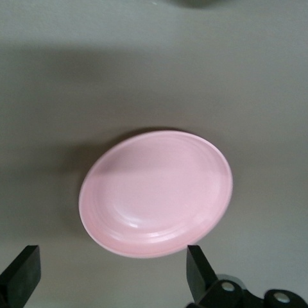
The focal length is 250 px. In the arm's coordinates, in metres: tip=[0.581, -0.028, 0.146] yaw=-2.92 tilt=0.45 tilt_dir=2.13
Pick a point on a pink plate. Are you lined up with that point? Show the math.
Pink plate: at (156, 194)
Spot straight below the gripper: (99, 145)
Error right in the picture ≈ 0.071 m
Error up in the picture ≈ -0.079 m
Picture right, in the arm's axes = (cos(yaw), sin(yaw)) = (cos(-2.92), sin(-2.92)) = (-0.976, -0.220)
Picture up, in the arm's axes = (-sin(yaw), cos(yaw)) = (0.220, -0.976)
Move = error right × picture right + error up × picture up = 0.071 × (-0.976, -0.220) + (-0.079) × (0.220, -0.976) = (-0.087, 0.061) m
Goal = tip + move = (0.581, -0.028) + (-0.087, 0.061) = (0.494, 0.033) m
Length of the move = √((-0.087)² + 0.061²) = 0.106 m
Lined up (within 0.02 m)? 0.106 ≥ 0.02, so no
